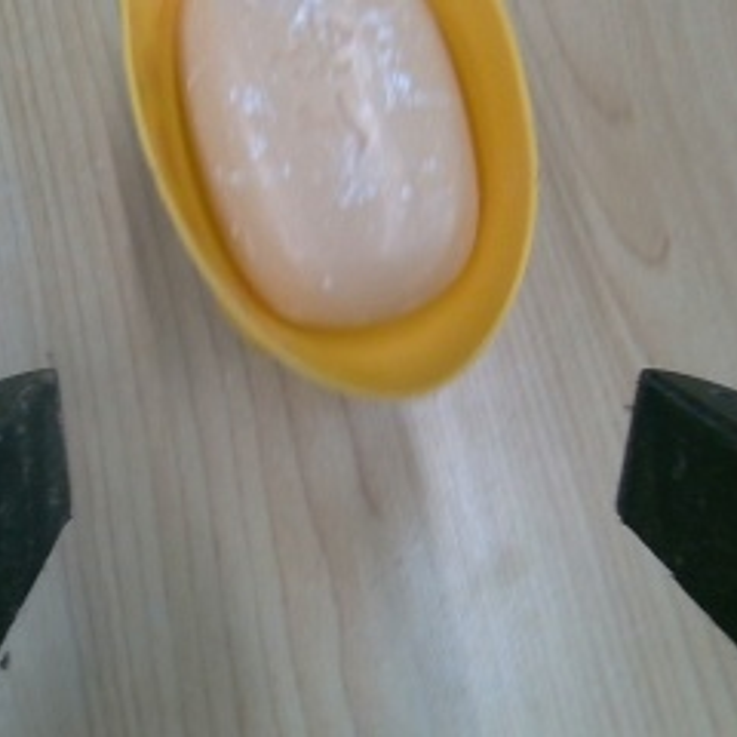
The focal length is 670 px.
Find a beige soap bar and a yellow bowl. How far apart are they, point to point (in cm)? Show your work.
Beige soap bar: pixel (327, 99), depth ≈ 13.5 cm
Yellow bowl: pixel (394, 360), depth ≈ 13.7 cm
Gap across the image ≈ 5.5 cm
Depth gap = 13.7 - 13.5 = 0.2 cm
Distance = sqrt(gap across the image^2 + depth gap^2) = sqrt(5.5^2 + 0.2^2) = 5.5 cm
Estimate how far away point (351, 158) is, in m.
0.135
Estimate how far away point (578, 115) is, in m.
0.188
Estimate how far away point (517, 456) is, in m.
0.178
